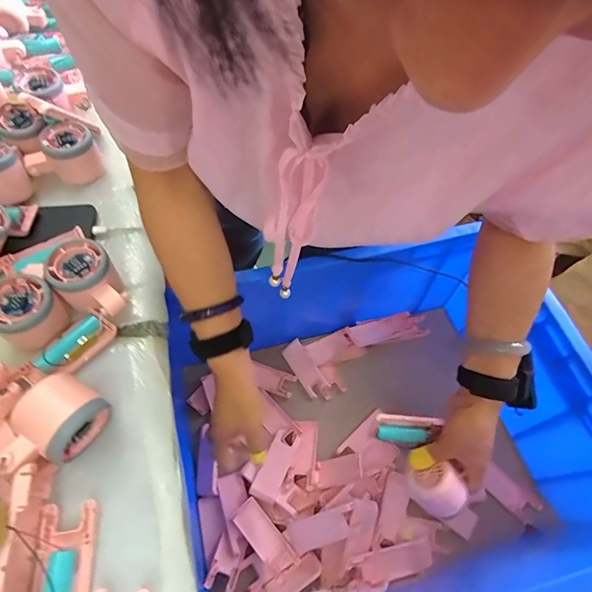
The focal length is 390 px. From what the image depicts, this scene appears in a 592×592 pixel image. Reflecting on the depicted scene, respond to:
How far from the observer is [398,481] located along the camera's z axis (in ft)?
1.862

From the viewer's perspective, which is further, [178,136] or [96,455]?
[96,455]

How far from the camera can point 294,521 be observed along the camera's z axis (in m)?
0.554

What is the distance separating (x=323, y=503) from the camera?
55.7cm

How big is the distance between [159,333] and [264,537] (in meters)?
0.330

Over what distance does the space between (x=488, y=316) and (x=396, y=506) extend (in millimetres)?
305

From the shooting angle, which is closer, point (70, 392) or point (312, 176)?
point (312, 176)

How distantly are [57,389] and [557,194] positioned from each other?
0.390m

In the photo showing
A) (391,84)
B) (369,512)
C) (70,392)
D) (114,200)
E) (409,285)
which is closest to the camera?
(391,84)

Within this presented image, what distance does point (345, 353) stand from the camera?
681 millimetres

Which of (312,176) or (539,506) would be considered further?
(539,506)

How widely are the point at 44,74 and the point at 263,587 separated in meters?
0.730

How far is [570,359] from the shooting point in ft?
1.544

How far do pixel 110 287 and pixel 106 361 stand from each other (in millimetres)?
73

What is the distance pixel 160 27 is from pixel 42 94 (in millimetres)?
401

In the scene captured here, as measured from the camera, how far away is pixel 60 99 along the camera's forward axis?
525 millimetres

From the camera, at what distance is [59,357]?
1.192ft

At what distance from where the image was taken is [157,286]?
0.444 metres

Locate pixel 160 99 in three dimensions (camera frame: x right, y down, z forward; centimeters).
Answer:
(-9.2, -13.3, 26.6)

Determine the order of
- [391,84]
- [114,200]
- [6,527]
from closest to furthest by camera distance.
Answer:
[391,84], [6,527], [114,200]

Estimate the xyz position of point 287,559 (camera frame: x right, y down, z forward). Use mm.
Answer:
(-11, 362, 541)

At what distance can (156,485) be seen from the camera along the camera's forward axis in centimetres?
34.5

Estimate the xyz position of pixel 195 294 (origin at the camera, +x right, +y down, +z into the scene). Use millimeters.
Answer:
(-97, -2, 380)
